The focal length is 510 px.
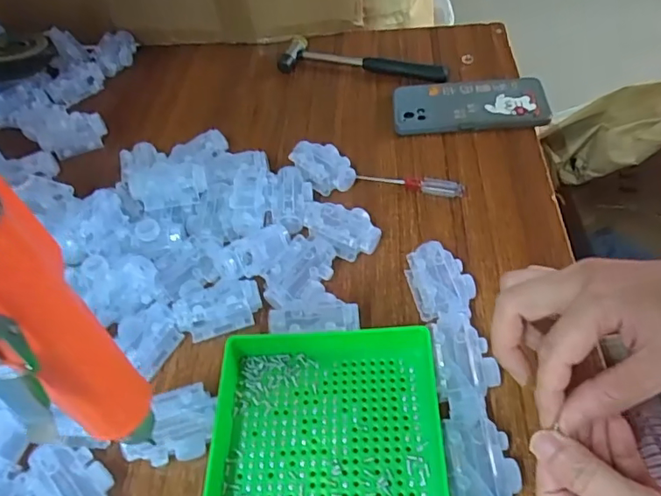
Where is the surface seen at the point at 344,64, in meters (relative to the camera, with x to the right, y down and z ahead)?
(0.017, -0.223, 0.620)

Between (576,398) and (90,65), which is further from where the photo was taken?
(90,65)

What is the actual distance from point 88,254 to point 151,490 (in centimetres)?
19.6

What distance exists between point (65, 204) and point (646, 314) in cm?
47.1

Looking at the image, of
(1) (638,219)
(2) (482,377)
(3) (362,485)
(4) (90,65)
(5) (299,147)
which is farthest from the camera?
(1) (638,219)

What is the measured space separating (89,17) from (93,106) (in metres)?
0.119

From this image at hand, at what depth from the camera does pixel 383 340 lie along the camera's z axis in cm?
36.5

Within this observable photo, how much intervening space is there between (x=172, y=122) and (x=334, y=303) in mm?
385

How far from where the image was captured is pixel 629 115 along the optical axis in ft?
2.308

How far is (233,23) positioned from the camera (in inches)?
25.31

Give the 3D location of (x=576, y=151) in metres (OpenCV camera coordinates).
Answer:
(0.356, -0.139, 0.736)

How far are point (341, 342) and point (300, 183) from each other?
180mm

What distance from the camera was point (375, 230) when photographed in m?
0.442

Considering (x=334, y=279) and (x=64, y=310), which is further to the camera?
(x=334, y=279)

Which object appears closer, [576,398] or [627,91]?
[576,398]

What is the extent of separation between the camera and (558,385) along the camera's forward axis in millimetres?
263

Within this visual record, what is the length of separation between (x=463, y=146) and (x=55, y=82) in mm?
478

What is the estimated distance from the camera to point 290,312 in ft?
1.296

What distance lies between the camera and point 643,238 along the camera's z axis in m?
1.100

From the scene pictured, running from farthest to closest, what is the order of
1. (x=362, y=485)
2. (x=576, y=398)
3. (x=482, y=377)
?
(x=482, y=377)
(x=362, y=485)
(x=576, y=398)

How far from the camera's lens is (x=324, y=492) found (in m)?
0.325

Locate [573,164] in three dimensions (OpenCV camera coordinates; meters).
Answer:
(0.363, -0.125, 0.759)

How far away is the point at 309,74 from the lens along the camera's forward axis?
62.8 centimetres
